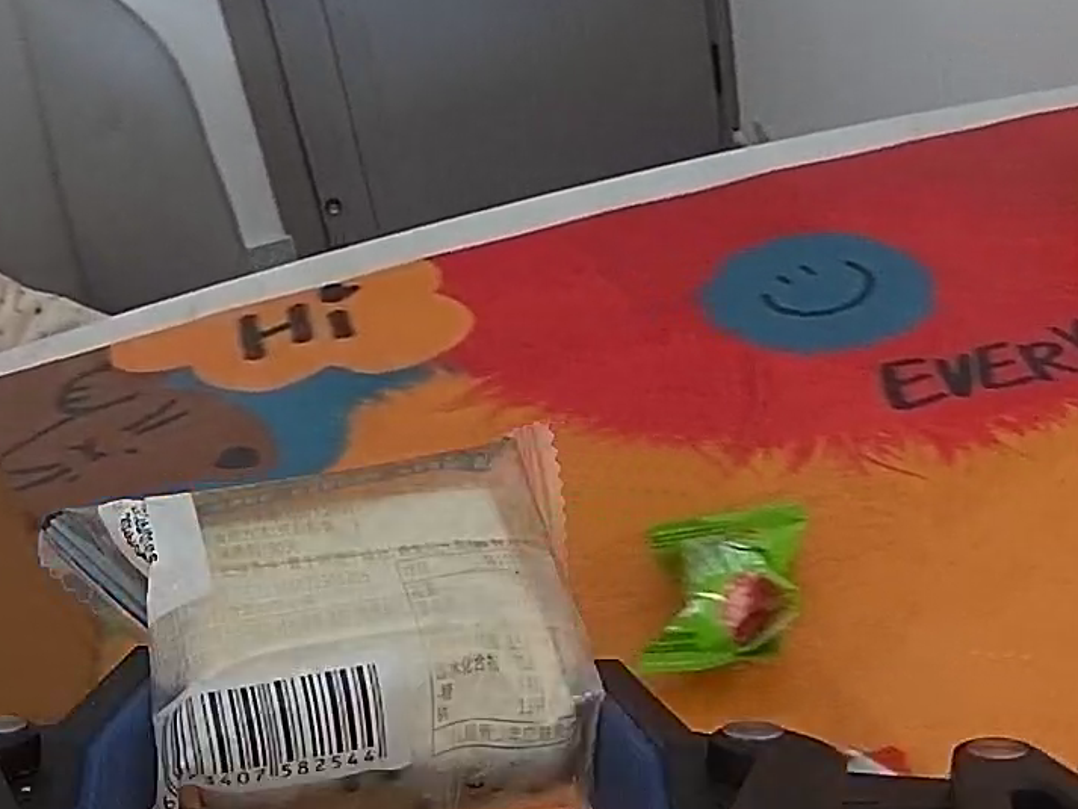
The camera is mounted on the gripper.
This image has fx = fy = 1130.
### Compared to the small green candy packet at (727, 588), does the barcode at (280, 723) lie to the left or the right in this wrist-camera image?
left

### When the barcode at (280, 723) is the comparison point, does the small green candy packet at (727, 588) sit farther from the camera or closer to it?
farther

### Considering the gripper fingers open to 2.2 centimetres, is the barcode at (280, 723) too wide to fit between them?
No

